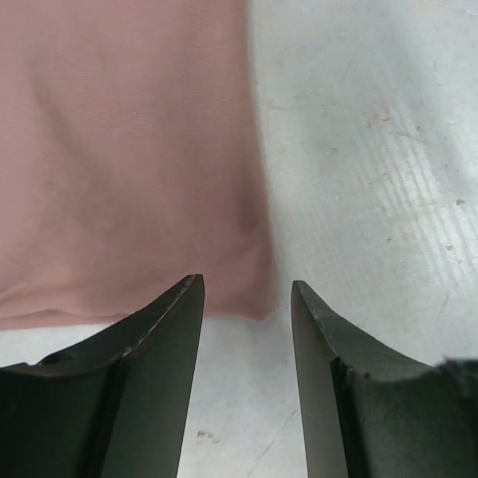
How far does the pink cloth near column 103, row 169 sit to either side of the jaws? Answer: Estimate: 2.8 inches left.
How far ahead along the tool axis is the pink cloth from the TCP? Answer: 2.6 inches forward.
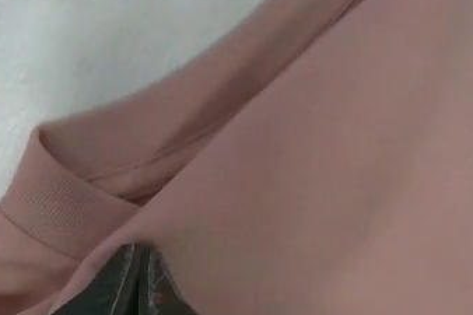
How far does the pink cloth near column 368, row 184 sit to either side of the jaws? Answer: Estimate: 2.6 inches right.
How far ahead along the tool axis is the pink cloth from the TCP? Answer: 0.9 inches forward.
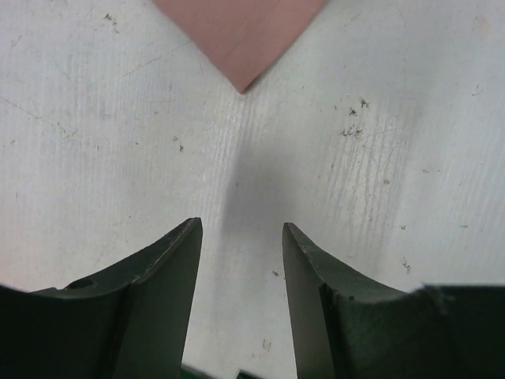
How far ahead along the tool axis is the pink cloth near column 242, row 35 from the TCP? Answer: 3.7 inches forward.
